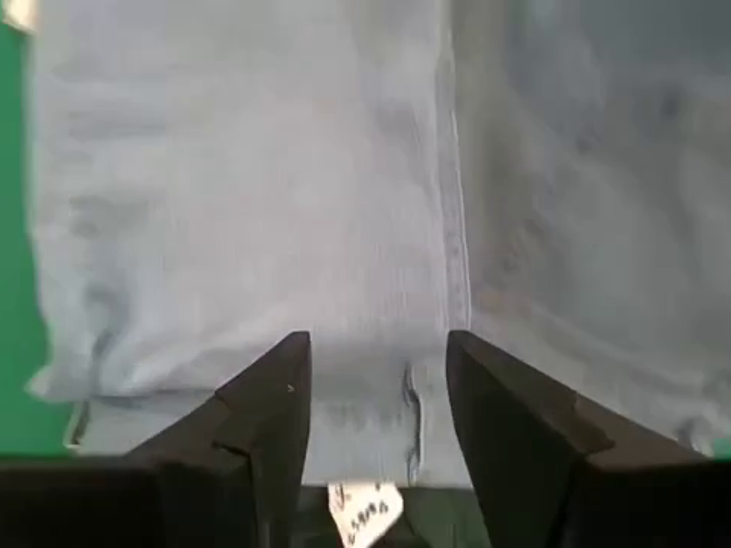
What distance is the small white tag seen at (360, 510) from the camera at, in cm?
roughly 24.4 cm

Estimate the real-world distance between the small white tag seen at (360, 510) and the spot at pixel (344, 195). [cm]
roughly 16.0 cm

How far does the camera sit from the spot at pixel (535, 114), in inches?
roughly 10.6 in

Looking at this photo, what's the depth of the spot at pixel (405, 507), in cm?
roughly 25.1 cm

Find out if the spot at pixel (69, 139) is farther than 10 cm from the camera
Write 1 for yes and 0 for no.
1

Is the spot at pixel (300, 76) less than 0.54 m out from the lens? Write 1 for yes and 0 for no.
1

